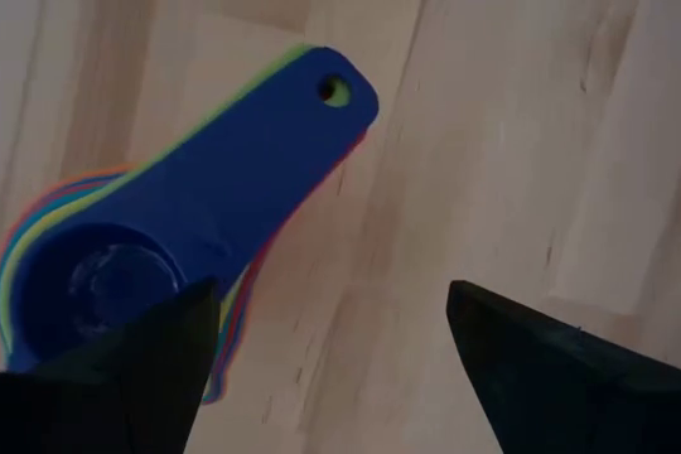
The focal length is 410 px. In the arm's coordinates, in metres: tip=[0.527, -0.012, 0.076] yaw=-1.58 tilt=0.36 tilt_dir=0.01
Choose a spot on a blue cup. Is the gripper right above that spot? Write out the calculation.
Blue cup: pixel (140, 252)
Going straight down, the gripper lands at: (330, 274)
Gap right in the image: about -0.061 m
Gap up in the image: about 0.012 m
Image right, in the arm's axes = (cos(yaw), sin(yaw)) = (cos(-1.58), sin(-1.58)) = (-0.009, -1.000)
Image up, in the arm's axes = (-sin(yaw), cos(yaw)) = (1.000, -0.009)
Move = gap right * image right + gap up * image up = -0.061 * (-0.009, -1.000) + 0.012 * (1.000, -0.009) = (0.013, 0.061) m
Target = tip + move = (0.527, -0.012) + (0.013, 0.061) = (0.540, 0.049) m
Distance to move = sqrt(0.013^2 + 0.061^2) = 0.062 m
Lined up (within 0.02 m)? 0.062 >= 0.02, so no
